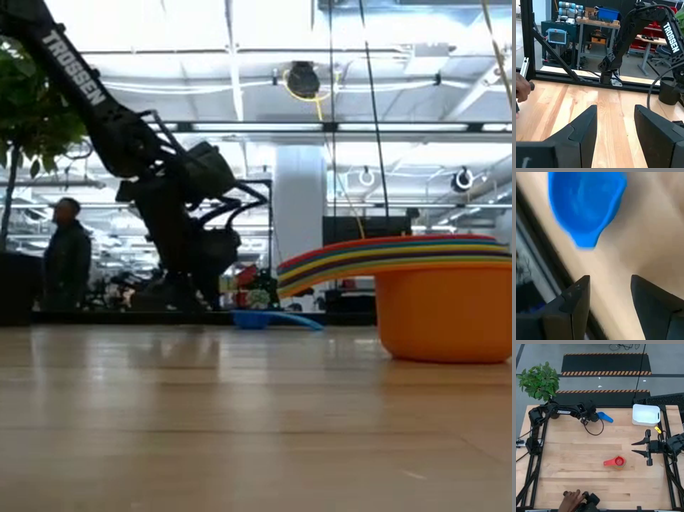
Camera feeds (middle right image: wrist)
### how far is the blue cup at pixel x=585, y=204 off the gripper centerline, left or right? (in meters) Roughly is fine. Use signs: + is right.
-0.02

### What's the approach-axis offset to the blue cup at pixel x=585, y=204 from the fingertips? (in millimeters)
12

